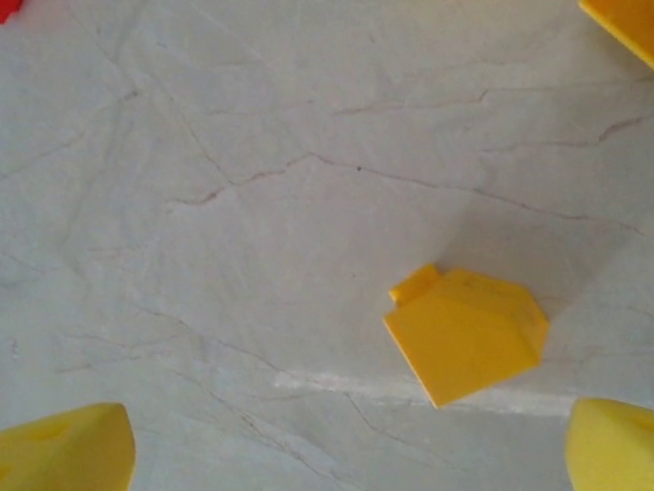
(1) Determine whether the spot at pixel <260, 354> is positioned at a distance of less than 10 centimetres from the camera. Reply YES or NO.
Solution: NO
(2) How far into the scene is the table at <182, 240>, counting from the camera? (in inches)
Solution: 8.5 inches
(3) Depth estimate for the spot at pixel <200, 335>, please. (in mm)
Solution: 222 millimetres
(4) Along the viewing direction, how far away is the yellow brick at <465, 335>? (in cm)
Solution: 13.9 centimetres
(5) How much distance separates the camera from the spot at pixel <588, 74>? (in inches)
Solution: 5.6 inches
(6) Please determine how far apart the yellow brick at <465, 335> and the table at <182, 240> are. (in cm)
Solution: 12.5 centimetres
